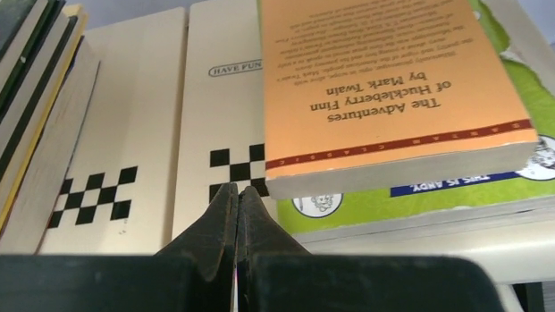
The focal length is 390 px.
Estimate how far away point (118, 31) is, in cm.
33.7
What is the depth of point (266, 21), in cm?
22.7
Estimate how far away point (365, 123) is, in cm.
16.6
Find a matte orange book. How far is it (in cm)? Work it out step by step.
Position in the image: (395, 110)
Edge pixels: (264, 72), (491, 44)
Span in pixels = √((491 - 264)² + (72 - 44)²) = 229 px
True span ≈ 10.4 cm
Distance = focal length × true span / span in pixels = 390 × 10.4 / 229 = 17.7 cm
